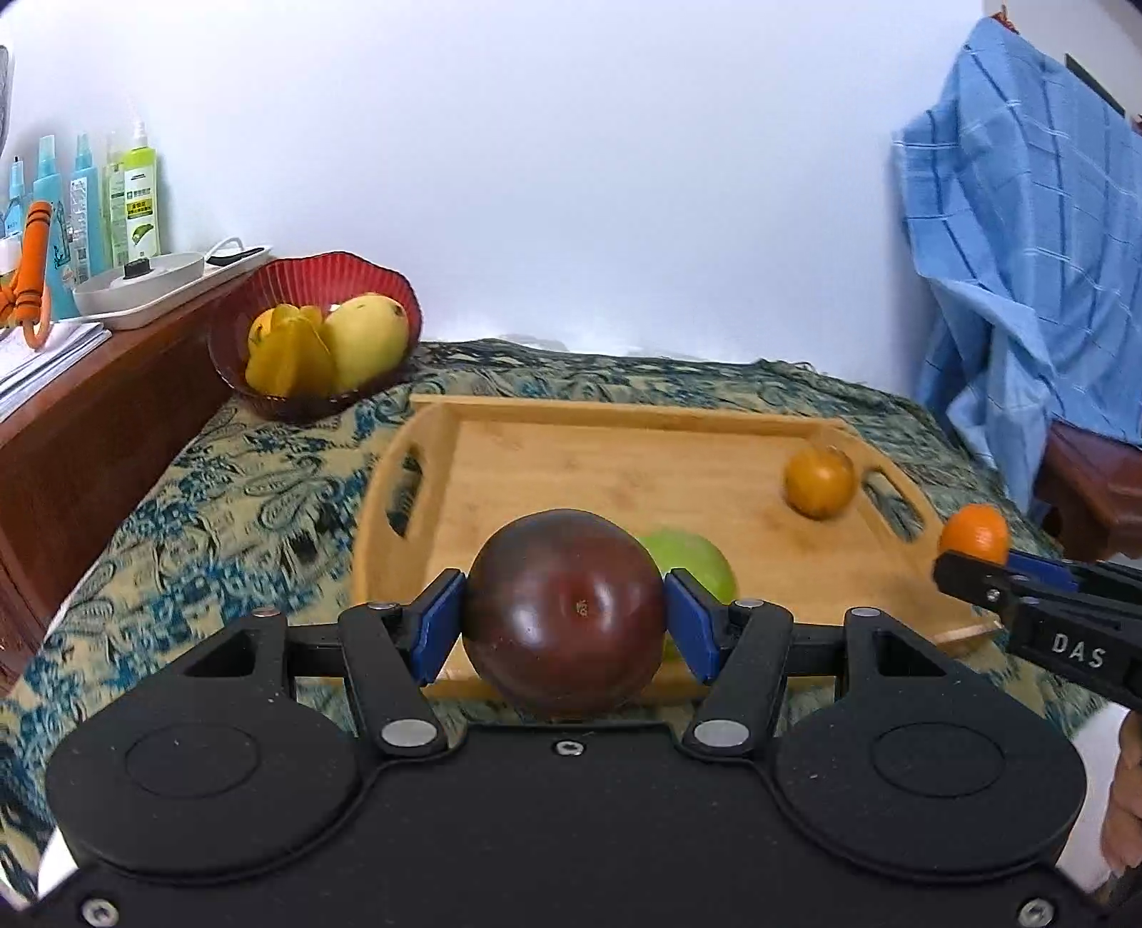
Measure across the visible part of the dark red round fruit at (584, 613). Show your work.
Physical span ≈ 5.3 cm
Opposite edges: (463, 613), (664, 613)
Span in the image = 664 - 463 = 201 px
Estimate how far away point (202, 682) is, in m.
0.06
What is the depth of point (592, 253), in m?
0.66
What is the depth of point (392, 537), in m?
0.27
